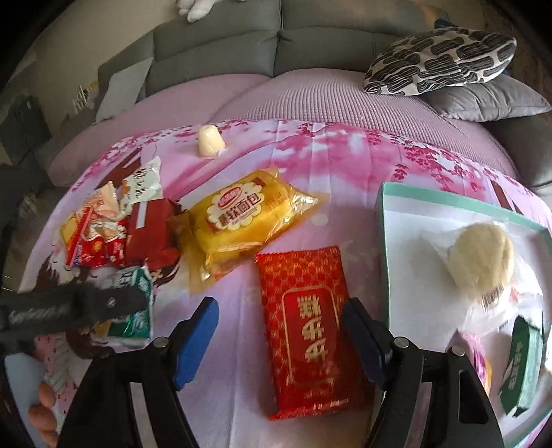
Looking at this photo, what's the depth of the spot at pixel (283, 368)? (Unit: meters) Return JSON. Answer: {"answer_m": 0.107}
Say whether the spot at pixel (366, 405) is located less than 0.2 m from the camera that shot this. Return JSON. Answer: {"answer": true}
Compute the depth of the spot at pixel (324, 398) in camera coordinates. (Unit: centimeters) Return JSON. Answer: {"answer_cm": 9.4}
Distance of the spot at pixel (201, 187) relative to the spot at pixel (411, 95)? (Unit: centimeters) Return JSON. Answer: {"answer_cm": 48.7}
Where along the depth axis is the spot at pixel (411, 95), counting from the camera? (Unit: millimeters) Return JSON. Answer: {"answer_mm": 326}
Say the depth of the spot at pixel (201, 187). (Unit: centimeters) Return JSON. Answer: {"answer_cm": 21.6}
